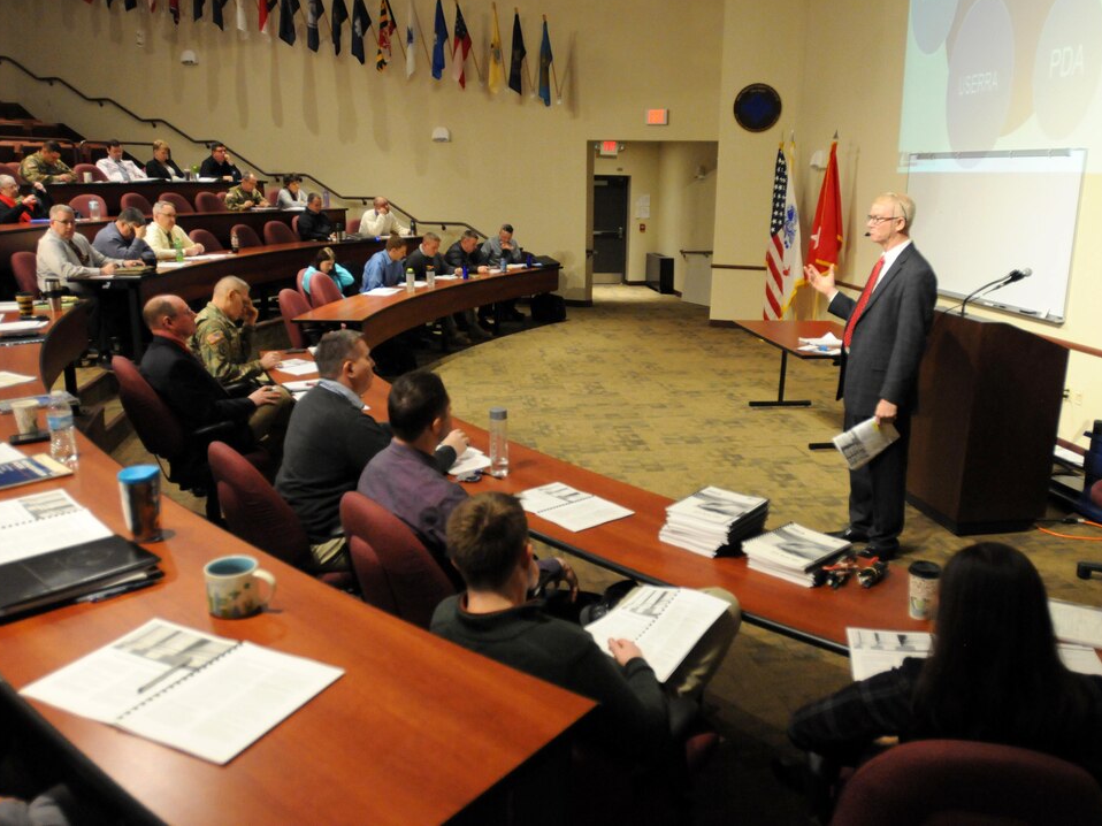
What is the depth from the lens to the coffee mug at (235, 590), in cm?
190.9
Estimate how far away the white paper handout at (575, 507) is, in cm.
285.0
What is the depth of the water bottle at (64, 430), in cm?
286.3
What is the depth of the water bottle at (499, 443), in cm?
314.6
